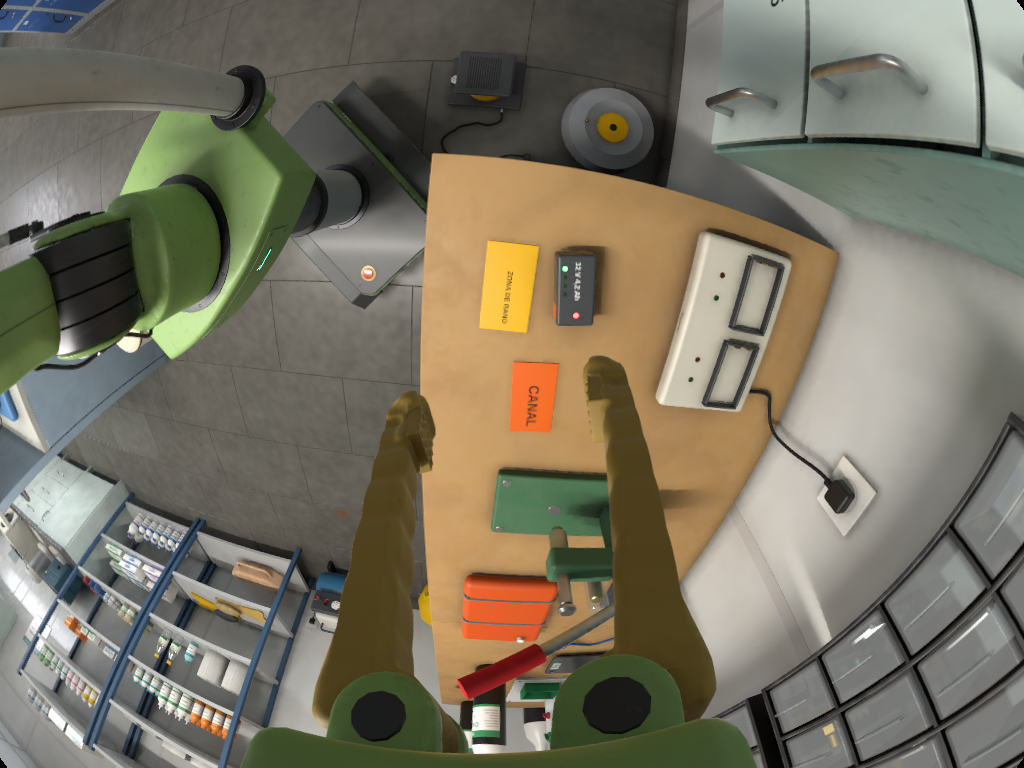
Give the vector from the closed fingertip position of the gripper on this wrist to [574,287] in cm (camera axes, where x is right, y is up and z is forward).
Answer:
(7.2, 11.6, 24.3)

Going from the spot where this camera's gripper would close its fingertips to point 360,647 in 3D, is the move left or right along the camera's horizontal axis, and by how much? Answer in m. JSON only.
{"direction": "left", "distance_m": 0.025}

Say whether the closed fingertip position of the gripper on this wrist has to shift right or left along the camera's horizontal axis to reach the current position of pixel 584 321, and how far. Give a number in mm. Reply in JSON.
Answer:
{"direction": "right", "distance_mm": 87}

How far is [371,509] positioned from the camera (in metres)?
0.098

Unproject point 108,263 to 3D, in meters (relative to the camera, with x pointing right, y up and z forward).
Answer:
(-0.395, 0.118, 0.209)

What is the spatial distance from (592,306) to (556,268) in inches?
2.38

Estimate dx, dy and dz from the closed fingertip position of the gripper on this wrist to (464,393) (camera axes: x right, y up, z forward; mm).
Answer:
(-62, -6, 344)

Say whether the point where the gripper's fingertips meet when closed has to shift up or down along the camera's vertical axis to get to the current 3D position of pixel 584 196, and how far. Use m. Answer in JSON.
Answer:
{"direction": "up", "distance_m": 0.221}

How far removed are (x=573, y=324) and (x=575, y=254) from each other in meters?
0.082

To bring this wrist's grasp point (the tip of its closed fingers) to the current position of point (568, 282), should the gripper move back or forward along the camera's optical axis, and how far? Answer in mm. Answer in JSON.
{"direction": "forward", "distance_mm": 240}

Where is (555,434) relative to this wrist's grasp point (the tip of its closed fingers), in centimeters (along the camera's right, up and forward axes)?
(6.6, -6.6, 37.9)

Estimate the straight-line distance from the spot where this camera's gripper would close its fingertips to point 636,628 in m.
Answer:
0.129

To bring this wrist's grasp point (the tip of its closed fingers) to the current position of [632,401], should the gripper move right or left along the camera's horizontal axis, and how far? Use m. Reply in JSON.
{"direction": "right", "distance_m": 0.045}

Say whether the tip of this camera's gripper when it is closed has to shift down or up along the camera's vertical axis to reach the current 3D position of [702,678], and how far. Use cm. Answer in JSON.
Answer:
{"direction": "down", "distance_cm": 3.5}

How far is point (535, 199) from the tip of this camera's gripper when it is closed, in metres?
0.313

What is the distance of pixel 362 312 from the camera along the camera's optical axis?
53.44 inches

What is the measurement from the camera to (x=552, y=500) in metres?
0.592

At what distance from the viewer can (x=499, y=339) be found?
0.480 m

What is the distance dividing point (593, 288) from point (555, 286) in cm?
4.4

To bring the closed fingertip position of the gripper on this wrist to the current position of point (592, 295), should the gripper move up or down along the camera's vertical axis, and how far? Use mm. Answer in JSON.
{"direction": "up", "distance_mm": 108}
